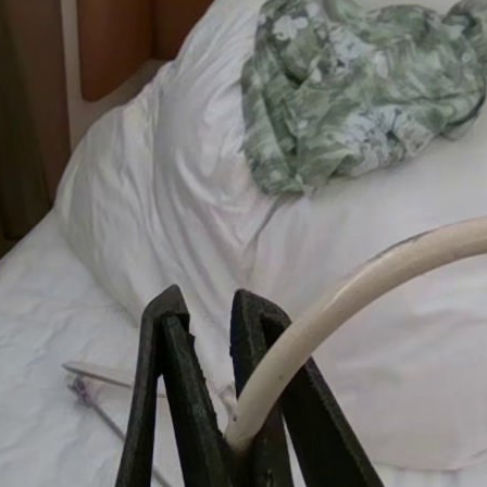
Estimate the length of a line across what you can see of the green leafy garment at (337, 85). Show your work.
True size ≈ 31.2 cm
Opposite edges: (243, 76), (483, 101)
Size in the image = √((483 − 243)² + (101 − 76)²) = 241 px
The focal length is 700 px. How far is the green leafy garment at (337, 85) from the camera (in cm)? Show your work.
Depth = focal length × true size ÷ size in the image = 700 × 31.2 ÷ 241 = 90.6 cm
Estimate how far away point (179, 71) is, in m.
1.093
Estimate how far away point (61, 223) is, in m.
1.354
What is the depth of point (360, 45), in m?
0.938
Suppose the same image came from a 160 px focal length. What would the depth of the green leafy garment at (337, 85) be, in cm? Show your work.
Depth = focal length × true size ÷ size in the image = 160 × 31.2 ÷ 241 = 20.7 cm
